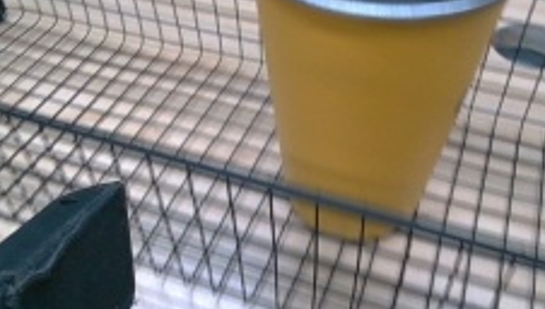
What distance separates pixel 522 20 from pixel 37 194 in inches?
11.97

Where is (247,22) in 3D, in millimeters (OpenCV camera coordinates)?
(-15, -84, 345)

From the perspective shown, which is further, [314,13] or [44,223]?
[314,13]

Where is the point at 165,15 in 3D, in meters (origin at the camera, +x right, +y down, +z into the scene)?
(-0.069, -0.090, 0.355)

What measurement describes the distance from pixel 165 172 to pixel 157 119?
0.131 ft

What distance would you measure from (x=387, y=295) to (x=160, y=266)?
92 mm

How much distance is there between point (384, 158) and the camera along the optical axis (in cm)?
17.4

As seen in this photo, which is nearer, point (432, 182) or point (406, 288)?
point (406, 288)

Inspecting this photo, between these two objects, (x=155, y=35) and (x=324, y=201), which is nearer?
(x=324, y=201)

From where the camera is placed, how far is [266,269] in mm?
212

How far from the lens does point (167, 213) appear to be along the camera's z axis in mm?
234

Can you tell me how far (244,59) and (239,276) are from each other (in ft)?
0.49

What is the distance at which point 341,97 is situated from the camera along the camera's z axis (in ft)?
0.52

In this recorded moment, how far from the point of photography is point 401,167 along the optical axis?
0.18 metres

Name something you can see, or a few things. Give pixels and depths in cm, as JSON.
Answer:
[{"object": "round grey cap", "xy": [531, 44], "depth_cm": 31.7}, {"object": "yellow cup", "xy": [372, 85], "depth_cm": 15.0}]

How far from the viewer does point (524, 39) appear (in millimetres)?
321

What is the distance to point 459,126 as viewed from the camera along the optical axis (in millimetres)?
266

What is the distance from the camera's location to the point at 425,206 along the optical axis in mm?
231
